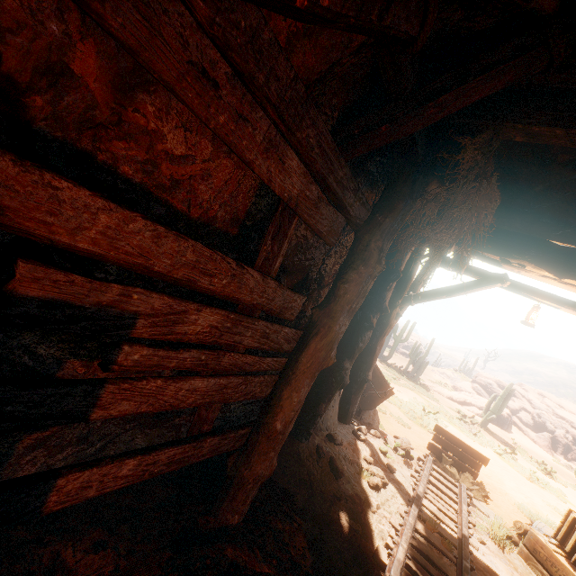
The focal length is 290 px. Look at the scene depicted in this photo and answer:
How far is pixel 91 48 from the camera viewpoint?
1.08 meters

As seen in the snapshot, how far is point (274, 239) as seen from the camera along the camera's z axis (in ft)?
6.46

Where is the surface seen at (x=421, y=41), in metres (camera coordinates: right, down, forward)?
(0.68, -1.26, 1.47)

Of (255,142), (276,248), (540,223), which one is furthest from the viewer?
(540,223)

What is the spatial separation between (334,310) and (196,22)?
6.73 ft

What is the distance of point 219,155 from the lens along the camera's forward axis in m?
1.63

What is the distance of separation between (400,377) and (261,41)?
75.2 feet

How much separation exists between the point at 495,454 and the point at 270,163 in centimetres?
1765

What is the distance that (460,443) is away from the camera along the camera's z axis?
6.65 metres

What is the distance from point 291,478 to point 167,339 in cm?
324

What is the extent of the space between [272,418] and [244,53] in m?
2.50

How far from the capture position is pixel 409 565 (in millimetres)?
3367

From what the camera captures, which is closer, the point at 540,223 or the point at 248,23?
the point at 248,23

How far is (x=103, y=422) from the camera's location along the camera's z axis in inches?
99.3

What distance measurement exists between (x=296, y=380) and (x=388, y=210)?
173cm

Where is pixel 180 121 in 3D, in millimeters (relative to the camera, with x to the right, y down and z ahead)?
(-538, -830, 1440)

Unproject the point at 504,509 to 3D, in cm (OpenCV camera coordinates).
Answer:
(571, 585, 759)

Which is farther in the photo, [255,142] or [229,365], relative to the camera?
[229,365]

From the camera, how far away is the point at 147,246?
1238 mm

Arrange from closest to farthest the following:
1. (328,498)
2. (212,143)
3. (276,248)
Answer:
(212,143)
(276,248)
(328,498)

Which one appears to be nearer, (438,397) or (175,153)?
(175,153)

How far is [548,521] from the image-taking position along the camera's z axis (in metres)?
8.16

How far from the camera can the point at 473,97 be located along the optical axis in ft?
5.92
